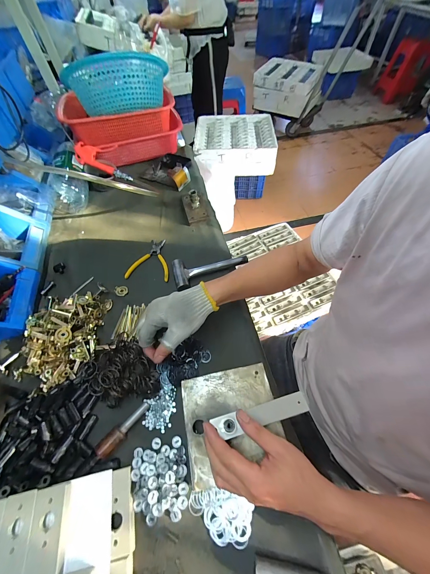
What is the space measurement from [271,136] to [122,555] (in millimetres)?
1929

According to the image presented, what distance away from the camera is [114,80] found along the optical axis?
605mm

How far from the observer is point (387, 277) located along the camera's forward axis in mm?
262

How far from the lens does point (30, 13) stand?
819 mm

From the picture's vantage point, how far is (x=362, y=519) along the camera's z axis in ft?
0.860

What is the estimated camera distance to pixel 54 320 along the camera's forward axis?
1.470 feet

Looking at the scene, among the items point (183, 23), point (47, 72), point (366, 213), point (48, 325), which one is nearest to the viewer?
point (366, 213)

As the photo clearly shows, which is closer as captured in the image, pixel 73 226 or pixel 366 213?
pixel 366 213

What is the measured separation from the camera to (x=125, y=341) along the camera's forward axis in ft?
1.474

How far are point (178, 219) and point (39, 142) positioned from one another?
0.639 m

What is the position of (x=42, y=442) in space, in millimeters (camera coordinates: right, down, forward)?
(-274, 246, 357)

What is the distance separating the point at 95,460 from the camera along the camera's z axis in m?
0.354

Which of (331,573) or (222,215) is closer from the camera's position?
(331,573)

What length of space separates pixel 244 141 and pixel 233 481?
176.0 cm

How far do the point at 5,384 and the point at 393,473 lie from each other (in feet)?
2.333

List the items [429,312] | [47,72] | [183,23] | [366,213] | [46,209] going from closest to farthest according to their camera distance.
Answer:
[429,312] < [366,213] < [46,209] < [47,72] < [183,23]

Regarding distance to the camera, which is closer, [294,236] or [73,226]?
[73,226]

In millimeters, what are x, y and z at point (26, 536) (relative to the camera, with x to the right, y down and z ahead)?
(-253, 334, 302)

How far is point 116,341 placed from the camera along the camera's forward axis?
1.509 feet

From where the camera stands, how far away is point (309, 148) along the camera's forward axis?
2.357 meters

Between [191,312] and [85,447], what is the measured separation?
27.7cm

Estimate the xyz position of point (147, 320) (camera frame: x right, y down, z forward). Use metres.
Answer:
(-0.107, 0.054, 0.356)

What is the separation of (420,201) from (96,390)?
52.4 cm
